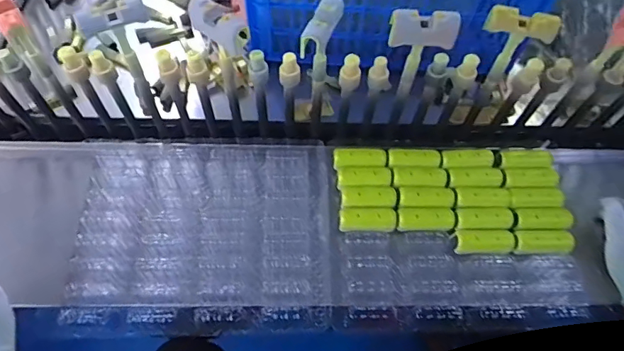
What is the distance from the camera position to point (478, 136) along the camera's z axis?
72.4 centimetres

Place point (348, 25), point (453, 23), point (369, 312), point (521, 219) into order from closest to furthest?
point (453, 23), point (369, 312), point (521, 219), point (348, 25)

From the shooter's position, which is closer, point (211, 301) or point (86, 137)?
point (211, 301)

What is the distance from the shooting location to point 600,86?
60.5 centimetres

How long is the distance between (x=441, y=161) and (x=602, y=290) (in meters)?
0.27

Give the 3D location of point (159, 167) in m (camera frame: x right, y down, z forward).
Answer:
(-0.231, -0.012, 0.684)

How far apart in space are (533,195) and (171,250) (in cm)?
51.5

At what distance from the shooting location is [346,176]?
654 mm

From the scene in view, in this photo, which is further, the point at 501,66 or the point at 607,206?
the point at 607,206

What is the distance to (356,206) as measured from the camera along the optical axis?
0.63 m

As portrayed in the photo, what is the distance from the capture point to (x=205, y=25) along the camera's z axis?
507mm

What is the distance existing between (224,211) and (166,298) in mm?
141

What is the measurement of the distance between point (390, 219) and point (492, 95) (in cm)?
32.3

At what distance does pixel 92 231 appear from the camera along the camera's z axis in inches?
24.36

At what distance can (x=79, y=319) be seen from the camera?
21.79 inches

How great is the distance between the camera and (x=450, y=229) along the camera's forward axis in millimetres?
624

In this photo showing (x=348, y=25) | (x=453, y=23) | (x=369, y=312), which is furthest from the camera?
(x=348, y=25)

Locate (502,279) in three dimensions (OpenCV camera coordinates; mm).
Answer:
(256, 140, 609)

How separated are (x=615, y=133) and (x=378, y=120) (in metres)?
0.39

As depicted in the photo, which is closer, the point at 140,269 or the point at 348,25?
the point at 140,269

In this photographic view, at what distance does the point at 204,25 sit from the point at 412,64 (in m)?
0.26

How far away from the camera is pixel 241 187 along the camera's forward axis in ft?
2.20

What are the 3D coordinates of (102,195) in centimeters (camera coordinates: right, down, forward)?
(-29.9, 2.9, 64.5)
